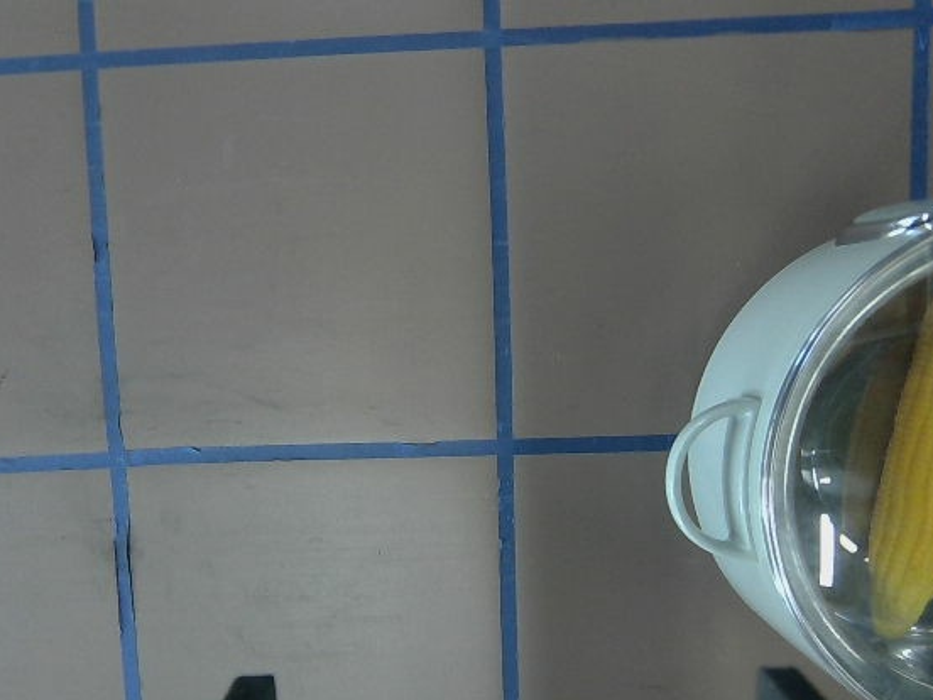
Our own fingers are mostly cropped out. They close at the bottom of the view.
Prompt: Lateral shift needed to align the end effector with the corn located at (930, 497) in centimetres?
Response: My estimate is 22.0 centimetres right.

Prompt: Approach-axis distance from fingertips to the corn located at (930, 497), please. Measure in centimetres.
Response: 21.5 centimetres more.

